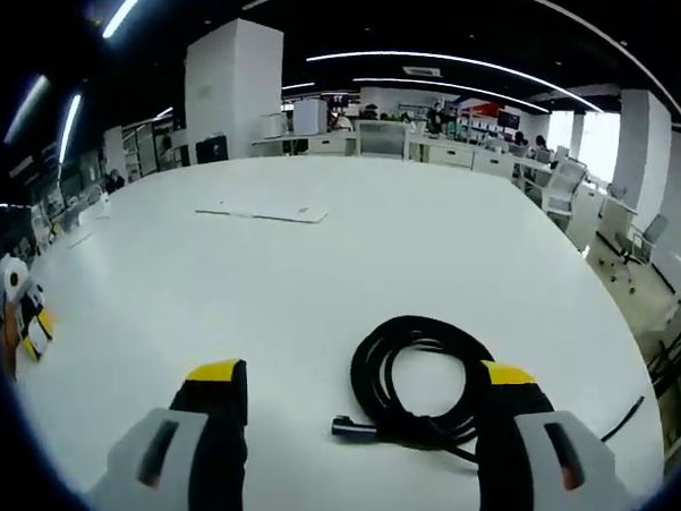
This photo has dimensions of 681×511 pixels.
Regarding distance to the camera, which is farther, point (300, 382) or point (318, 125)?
point (318, 125)

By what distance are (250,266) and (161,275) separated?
13.0cm

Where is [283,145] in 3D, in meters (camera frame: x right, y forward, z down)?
(-0.874, 3.270, -1.649)

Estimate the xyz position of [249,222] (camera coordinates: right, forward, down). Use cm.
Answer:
(-14.4, 35.9, -5.2)

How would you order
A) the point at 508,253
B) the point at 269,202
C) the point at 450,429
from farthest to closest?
1. the point at 269,202
2. the point at 508,253
3. the point at 450,429

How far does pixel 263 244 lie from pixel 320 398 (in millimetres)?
213

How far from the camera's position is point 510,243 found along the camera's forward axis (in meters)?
0.29

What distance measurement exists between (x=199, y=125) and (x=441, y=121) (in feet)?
15.68

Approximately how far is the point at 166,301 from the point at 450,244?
34.2 centimetres

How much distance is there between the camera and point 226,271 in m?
0.25

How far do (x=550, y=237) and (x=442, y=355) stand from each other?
35.8cm

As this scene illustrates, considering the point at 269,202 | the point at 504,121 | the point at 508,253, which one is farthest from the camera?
the point at 504,121

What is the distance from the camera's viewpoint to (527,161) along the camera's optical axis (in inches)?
69.34

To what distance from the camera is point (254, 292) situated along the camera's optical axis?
215mm

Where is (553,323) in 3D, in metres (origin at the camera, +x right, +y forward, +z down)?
(0.201, 0.153, 0.064)

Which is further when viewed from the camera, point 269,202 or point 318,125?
point 318,125

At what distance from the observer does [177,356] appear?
5.77 inches

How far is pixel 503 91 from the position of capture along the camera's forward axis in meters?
3.93

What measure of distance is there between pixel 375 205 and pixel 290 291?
24.3 centimetres

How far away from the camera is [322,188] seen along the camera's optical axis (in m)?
0.49

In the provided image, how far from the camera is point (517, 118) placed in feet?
10.69

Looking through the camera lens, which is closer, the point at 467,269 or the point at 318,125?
the point at 467,269

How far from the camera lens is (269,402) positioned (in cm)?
12.3
